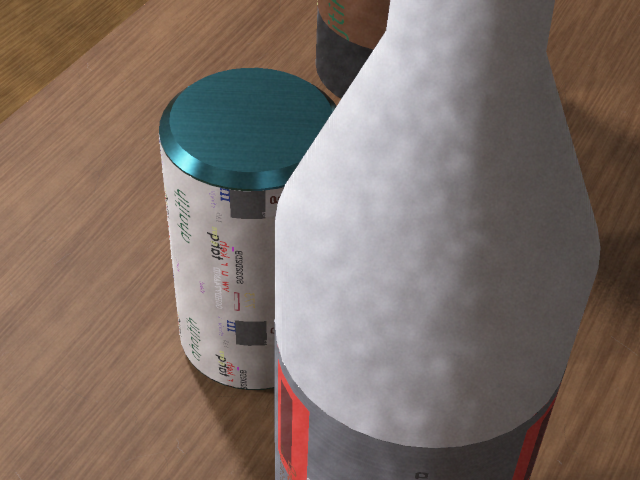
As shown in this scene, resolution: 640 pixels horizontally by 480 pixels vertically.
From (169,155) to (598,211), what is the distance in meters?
0.248

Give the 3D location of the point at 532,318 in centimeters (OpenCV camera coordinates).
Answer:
(4.5, 1.7, 22.2)

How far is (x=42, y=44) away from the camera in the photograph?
2175 millimetres

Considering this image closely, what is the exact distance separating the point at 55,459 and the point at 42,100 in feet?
0.749

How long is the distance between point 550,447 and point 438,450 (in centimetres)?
19.2

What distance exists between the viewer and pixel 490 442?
0.249m

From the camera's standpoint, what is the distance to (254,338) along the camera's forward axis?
0.409m

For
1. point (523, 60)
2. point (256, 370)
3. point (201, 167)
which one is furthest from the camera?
point (256, 370)

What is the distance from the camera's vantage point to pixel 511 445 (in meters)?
0.256

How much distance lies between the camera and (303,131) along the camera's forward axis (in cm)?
36.7

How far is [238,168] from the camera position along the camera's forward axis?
35.3 cm

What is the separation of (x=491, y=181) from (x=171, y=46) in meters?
0.428

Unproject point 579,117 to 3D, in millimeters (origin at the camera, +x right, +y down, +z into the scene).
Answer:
(141, -67, 571)

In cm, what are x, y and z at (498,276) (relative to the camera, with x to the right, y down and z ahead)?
(3.6, 0.7, 21.4)

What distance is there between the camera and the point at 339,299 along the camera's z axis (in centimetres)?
22.4

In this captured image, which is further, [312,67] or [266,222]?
[312,67]

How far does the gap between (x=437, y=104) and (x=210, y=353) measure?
0.244m

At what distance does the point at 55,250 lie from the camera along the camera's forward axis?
0.491 metres

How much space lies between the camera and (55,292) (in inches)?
18.61

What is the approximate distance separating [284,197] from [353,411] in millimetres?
52

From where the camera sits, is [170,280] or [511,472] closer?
[511,472]

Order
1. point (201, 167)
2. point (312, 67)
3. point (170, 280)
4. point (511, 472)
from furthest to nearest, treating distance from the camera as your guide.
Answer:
point (312, 67) > point (170, 280) > point (201, 167) > point (511, 472)

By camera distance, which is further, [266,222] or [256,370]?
[256,370]
